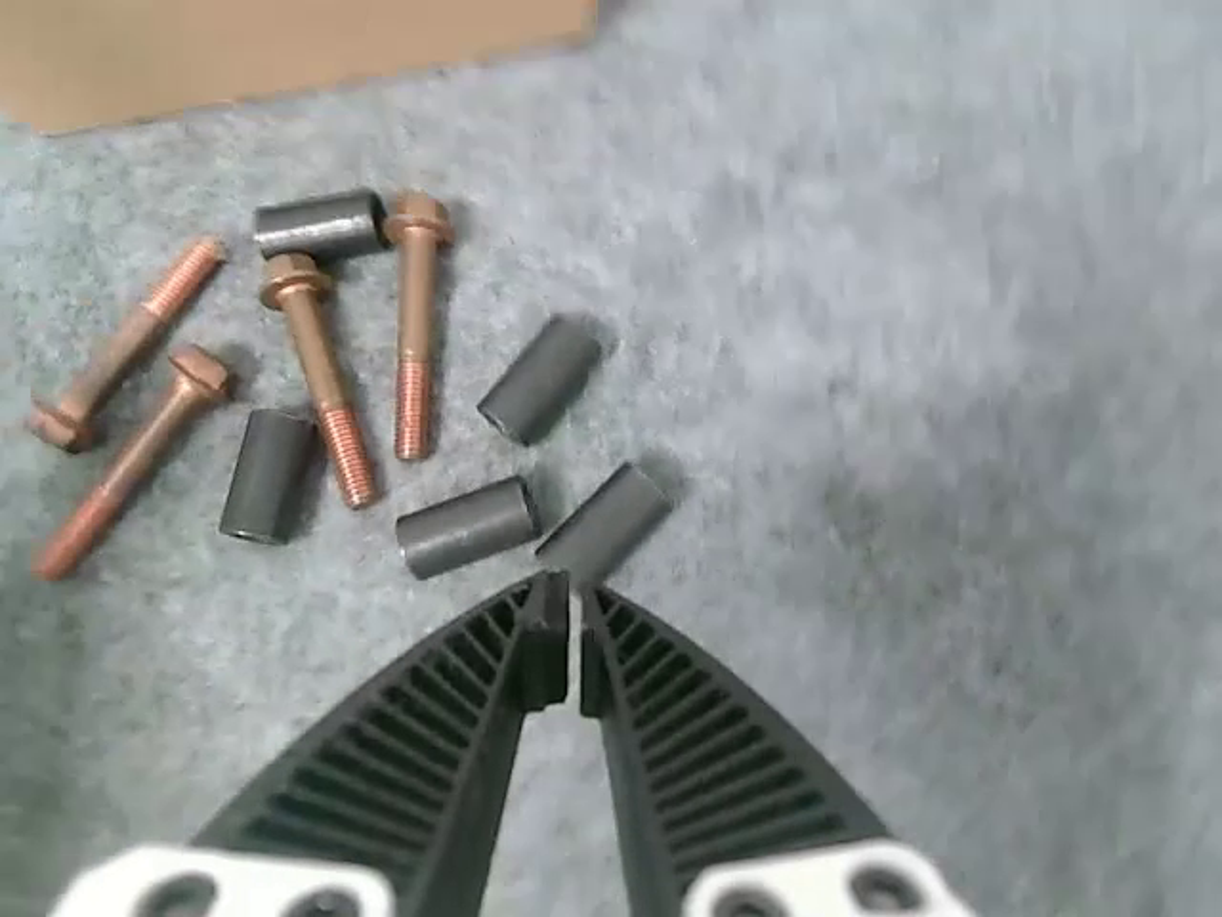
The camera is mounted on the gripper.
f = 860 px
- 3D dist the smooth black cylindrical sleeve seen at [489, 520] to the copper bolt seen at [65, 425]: 121 mm
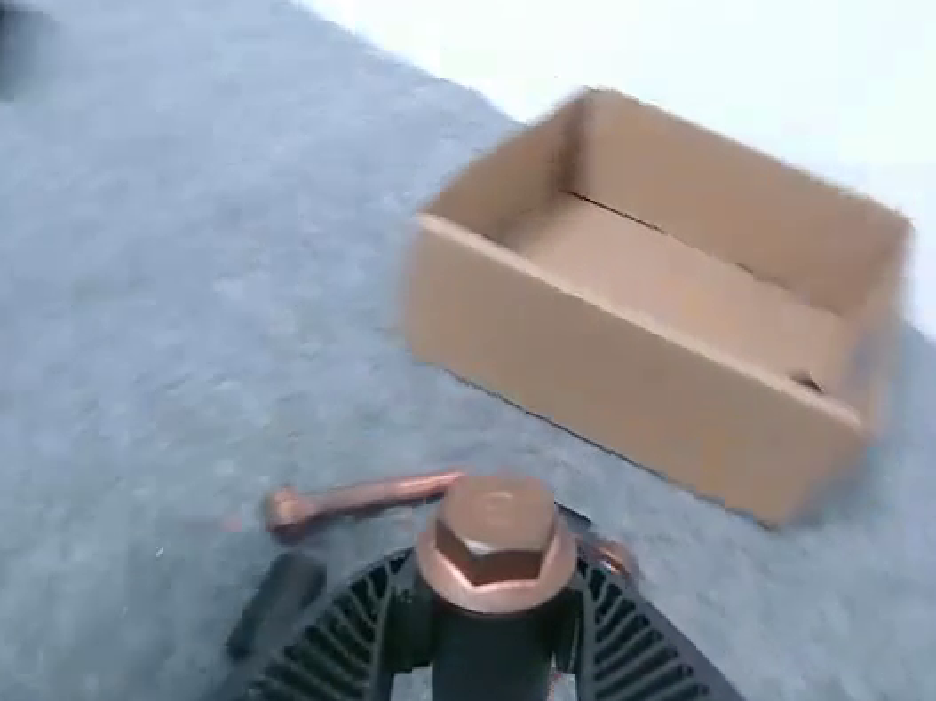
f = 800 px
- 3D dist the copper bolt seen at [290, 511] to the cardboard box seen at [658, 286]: 243 mm
